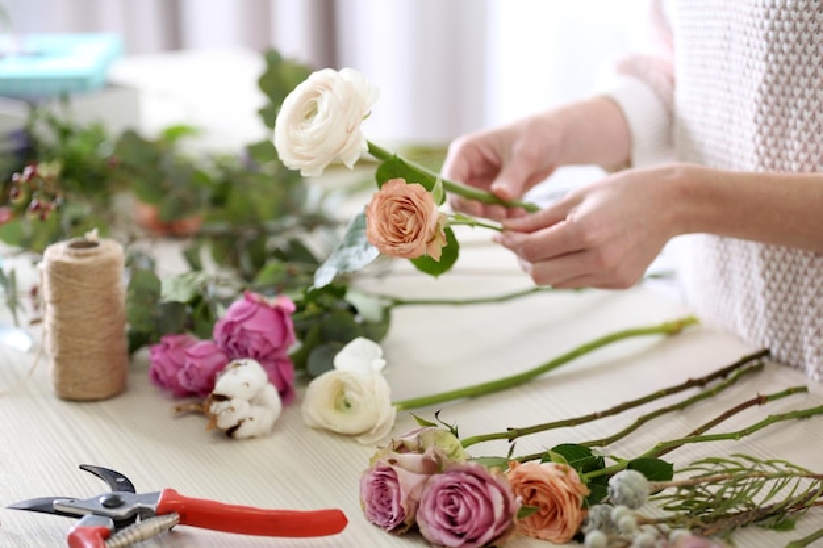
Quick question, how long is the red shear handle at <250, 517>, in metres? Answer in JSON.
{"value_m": 0.11}
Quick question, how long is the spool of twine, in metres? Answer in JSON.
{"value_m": 0.12}
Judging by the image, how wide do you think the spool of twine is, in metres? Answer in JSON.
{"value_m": 0.06}
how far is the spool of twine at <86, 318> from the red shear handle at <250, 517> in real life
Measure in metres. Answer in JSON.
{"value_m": 0.25}
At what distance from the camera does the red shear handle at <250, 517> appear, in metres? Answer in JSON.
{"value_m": 1.03}
